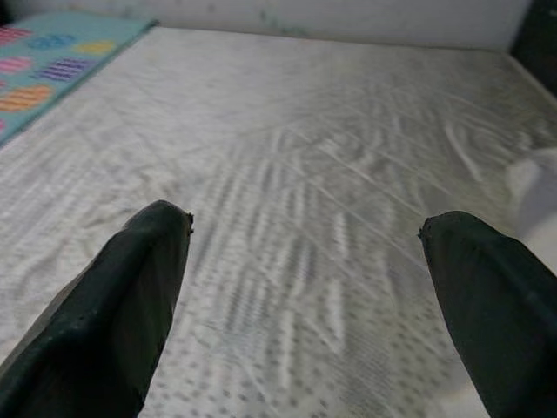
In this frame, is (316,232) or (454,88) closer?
(316,232)

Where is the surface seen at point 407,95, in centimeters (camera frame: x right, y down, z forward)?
(33.7, -28.5, 90.4)

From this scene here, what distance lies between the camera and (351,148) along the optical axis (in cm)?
72.6

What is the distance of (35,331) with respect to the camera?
0.183ft

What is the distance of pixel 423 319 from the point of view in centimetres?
44.9

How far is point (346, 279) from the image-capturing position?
0.491 meters

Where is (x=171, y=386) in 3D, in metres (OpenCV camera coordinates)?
(-0.112, 0.192, 0.383)

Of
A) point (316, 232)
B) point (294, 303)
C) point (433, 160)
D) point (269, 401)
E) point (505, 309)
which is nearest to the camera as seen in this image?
point (505, 309)

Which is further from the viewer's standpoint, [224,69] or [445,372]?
[224,69]

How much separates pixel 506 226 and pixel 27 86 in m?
1.084

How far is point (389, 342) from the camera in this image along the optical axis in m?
0.425

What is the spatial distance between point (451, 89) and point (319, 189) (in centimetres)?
56.7

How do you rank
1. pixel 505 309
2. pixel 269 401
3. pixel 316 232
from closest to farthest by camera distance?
pixel 505 309, pixel 269 401, pixel 316 232

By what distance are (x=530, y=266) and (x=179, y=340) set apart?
1.354 feet

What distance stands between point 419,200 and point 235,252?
0.331 meters

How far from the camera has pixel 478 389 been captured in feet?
0.260

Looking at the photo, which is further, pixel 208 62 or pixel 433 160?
pixel 208 62

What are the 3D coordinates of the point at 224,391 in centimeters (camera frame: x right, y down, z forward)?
(-5.4, 19.6, 38.0)

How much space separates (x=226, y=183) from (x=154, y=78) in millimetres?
483

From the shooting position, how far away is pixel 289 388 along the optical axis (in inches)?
15.09

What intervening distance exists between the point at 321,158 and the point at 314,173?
0.167ft

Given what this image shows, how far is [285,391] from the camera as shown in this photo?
382 millimetres

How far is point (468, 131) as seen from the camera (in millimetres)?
788
